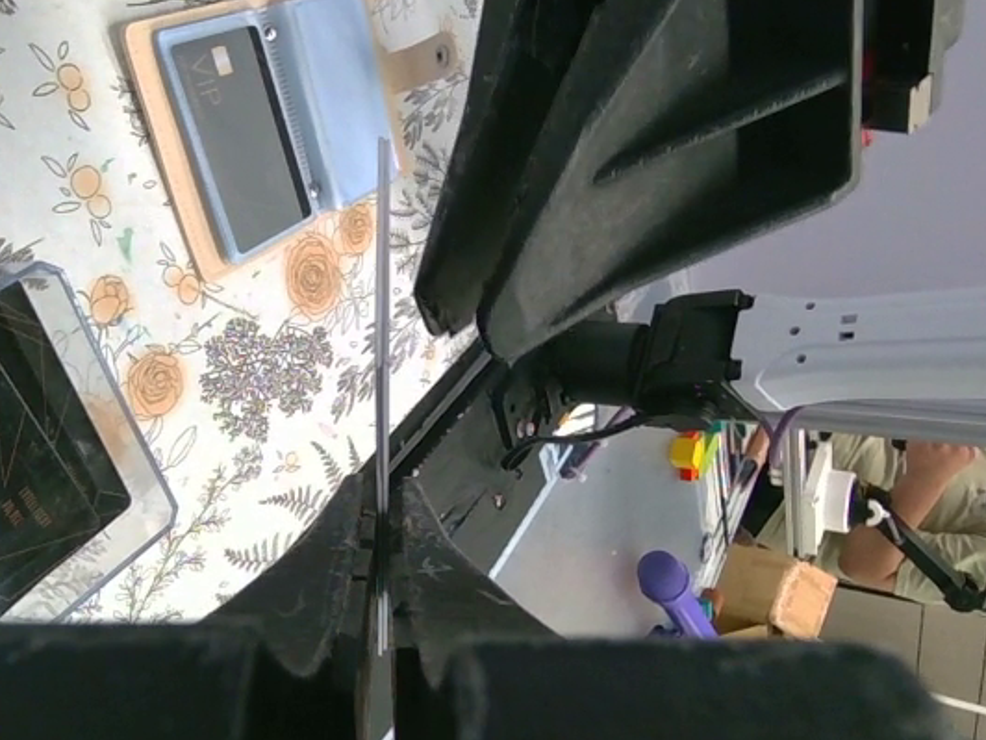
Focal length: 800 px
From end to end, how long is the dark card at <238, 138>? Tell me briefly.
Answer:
around 0.086 m
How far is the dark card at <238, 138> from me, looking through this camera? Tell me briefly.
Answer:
About 0.341 m from the camera.
